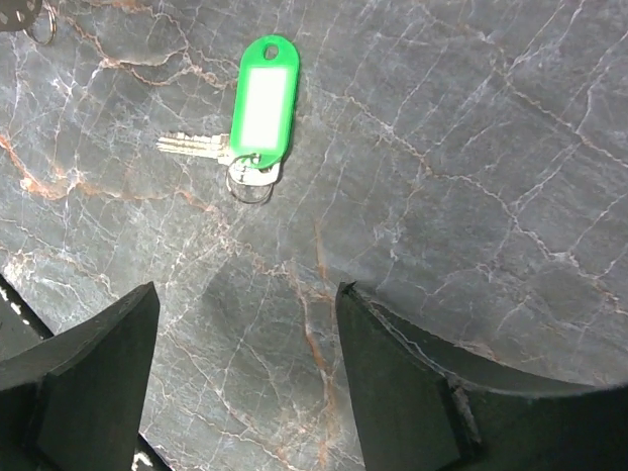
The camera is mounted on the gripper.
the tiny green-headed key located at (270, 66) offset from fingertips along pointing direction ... 68 millimetres
